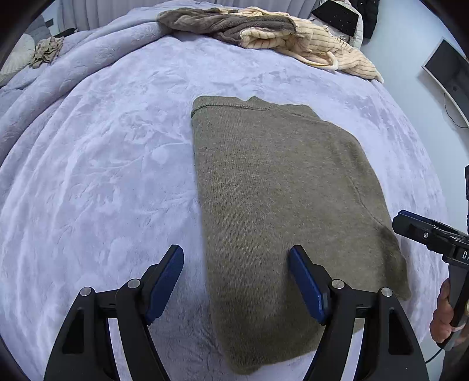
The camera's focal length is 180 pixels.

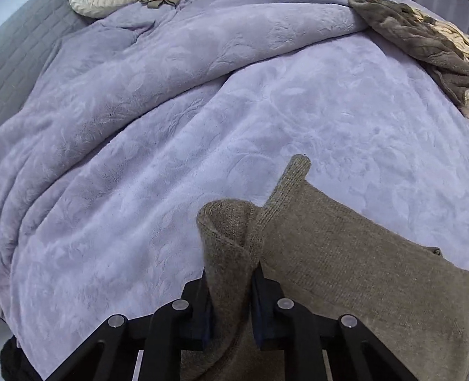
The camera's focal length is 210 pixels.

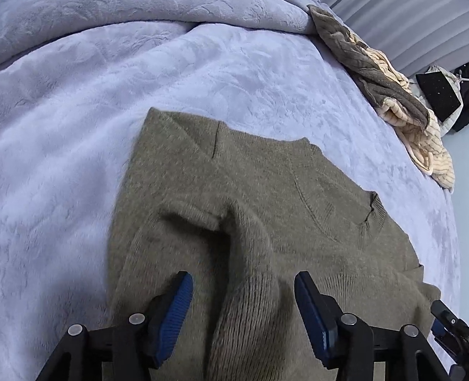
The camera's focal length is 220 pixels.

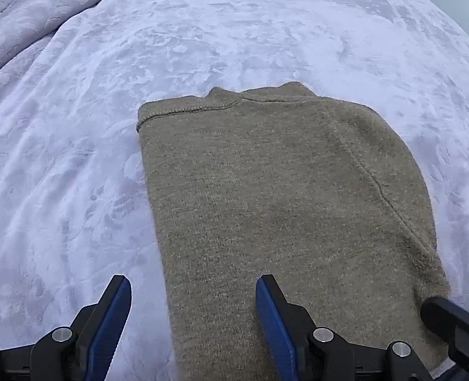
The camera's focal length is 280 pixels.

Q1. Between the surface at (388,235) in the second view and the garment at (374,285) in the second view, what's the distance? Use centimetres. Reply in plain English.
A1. The direct distance between the surface at (388,235) in the second view and the garment at (374,285) in the second view works out to 5.4 centimetres.

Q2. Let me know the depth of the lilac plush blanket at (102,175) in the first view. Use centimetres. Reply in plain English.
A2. The z-distance from the camera to the lilac plush blanket at (102,175) in the first view is 15.8 centimetres.

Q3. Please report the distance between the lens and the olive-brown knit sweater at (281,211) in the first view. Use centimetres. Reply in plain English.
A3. From the look of it, the olive-brown knit sweater at (281,211) in the first view is 14.6 centimetres from the camera.

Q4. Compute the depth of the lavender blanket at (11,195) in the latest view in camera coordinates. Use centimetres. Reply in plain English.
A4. Seen from the camera, the lavender blanket at (11,195) in the latest view lies at a depth of 22.4 centimetres.

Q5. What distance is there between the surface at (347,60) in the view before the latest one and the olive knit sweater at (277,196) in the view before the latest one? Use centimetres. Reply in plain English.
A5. The olive knit sweater at (277,196) in the view before the latest one lies at a distance from the surface at (347,60) in the view before the latest one of about 43.5 centimetres.

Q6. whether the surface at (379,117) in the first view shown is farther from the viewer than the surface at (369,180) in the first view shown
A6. yes

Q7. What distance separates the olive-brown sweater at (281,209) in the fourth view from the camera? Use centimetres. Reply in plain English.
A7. The depth at the olive-brown sweater at (281,209) in the fourth view is 18.0 centimetres.

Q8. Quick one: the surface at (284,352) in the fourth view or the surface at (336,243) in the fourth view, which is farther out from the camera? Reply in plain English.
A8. As for the surface at (336,243) in the fourth view and the surface at (284,352) in the fourth view, the farther away is the surface at (336,243) in the fourth view.

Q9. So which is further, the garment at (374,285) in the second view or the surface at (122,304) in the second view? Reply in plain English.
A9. Between the garment at (374,285) in the second view and the surface at (122,304) in the second view, the greater distance from the camera belongs to the surface at (122,304) in the second view.

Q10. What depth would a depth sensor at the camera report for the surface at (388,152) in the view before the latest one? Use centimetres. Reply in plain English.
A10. The depth of the surface at (388,152) in the view before the latest one is 34.3 centimetres.

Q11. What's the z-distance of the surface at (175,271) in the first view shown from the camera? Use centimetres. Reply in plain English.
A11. The camera is separated from the surface at (175,271) in the first view shown by 10.1 centimetres.

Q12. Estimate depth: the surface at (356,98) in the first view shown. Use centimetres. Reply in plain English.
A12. The distance between the lens and the surface at (356,98) in the first view shown is 32.4 centimetres.

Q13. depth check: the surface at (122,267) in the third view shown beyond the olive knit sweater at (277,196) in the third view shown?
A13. no

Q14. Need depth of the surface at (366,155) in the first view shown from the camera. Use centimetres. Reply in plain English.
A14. The camera sees the surface at (366,155) in the first view shown at a depth of 24.8 centimetres.

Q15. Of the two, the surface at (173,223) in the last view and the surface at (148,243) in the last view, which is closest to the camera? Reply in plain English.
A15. Out of the surface at (173,223) in the last view and the surface at (148,243) in the last view, closest to the camera is the surface at (173,223) in the last view.

